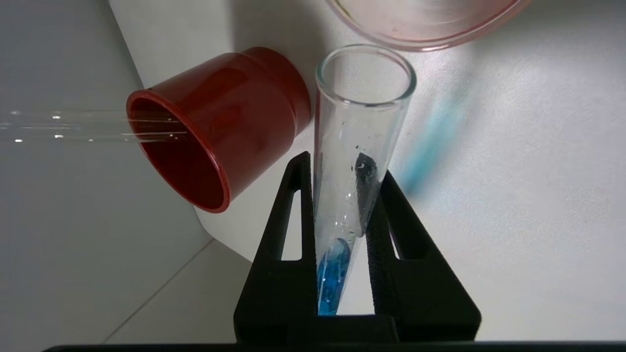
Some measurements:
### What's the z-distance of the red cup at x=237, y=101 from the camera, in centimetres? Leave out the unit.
17.3

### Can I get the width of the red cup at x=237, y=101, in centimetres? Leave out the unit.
7.3

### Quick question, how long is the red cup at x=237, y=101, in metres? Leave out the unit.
0.113

